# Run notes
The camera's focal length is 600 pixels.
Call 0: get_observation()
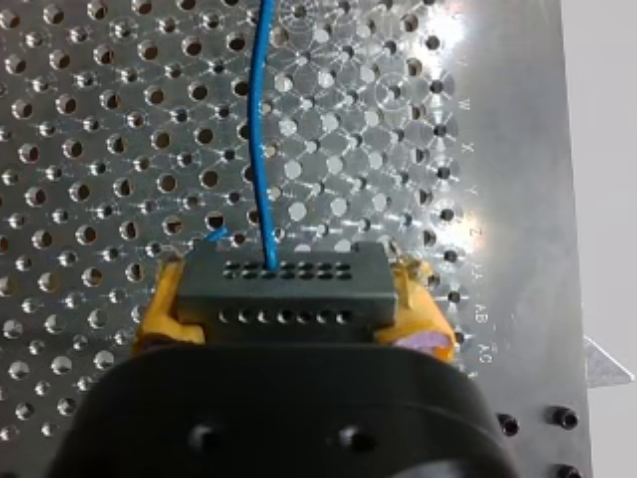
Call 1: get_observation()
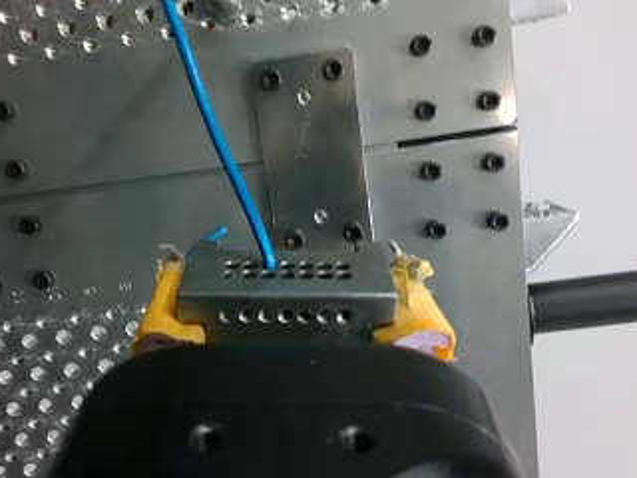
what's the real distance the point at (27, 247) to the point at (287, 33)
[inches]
I get 7.4 inches.

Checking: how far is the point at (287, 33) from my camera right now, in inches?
About 12.0 inches.

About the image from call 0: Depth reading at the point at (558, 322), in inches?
Close to 12.0 inches.

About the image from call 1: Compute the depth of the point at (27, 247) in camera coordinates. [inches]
13.2 inches from the camera.

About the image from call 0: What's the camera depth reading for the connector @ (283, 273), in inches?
5.0 inches, roughly.

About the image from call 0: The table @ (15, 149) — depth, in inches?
Somewhere near 10.7 inches.

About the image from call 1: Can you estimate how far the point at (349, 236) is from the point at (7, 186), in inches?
Around 7.6 inches, point to point.

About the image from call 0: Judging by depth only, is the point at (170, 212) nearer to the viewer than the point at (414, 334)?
no

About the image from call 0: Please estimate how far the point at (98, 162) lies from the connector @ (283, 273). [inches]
My estimate is 7.2 inches.

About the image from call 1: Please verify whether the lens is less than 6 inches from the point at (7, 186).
no

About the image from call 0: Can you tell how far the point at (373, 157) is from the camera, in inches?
Approximately 11.3 inches.

